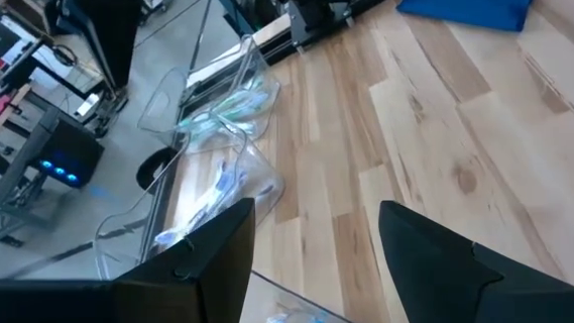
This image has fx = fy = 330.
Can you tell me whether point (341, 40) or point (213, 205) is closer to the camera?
point (213, 205)
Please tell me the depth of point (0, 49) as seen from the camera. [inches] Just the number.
132.2
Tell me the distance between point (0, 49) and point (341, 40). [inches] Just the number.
165.5
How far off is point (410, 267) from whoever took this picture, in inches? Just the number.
3.3
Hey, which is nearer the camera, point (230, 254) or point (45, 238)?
point (230, 254)
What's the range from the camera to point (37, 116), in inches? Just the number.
137.1
